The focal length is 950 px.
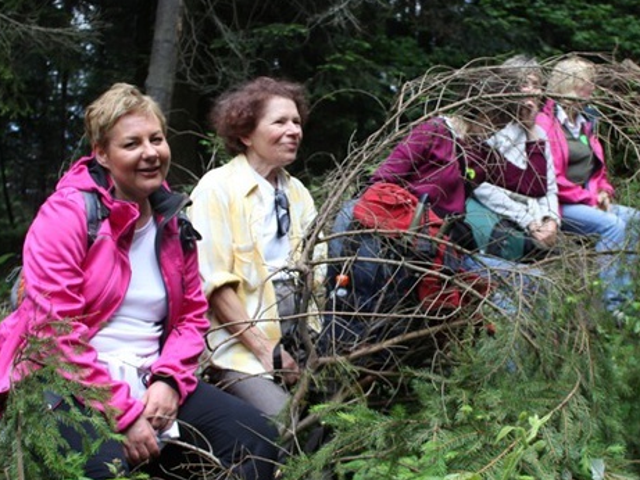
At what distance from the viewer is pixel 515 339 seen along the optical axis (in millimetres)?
3245

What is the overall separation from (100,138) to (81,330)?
3.67 feet

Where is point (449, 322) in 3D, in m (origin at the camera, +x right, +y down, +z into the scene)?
(0.50, 0.32, 3.62)

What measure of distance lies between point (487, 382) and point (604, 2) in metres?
14.4

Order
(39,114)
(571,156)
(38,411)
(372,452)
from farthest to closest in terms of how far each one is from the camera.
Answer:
(39,114), (571,156), (372,452), (38,411)

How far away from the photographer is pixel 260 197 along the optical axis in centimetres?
448

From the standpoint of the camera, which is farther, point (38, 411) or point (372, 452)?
point (372, 452)

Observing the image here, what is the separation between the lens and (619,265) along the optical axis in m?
3.91

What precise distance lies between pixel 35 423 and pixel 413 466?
1.03m

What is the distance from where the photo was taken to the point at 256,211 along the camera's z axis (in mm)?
4439

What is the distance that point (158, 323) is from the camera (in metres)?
3.73

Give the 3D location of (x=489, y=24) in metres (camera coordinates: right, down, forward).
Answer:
(2.11, -2.69, 11.83)

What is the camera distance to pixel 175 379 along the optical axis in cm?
356

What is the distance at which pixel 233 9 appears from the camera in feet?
35.0

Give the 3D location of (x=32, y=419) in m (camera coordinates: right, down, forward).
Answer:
(-0.72, 0.45, 2.39)

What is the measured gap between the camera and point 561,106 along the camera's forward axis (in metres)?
4.22

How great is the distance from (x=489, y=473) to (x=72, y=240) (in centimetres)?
174

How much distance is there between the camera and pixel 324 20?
10.9 m

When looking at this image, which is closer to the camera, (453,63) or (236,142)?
(236,142)

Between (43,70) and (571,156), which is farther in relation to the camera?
(43,70)

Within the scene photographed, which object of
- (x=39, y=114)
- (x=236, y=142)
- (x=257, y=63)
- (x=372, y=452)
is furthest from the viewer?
(x=39, y=114)

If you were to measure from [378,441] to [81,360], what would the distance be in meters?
1.08

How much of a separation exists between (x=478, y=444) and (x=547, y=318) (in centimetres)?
93
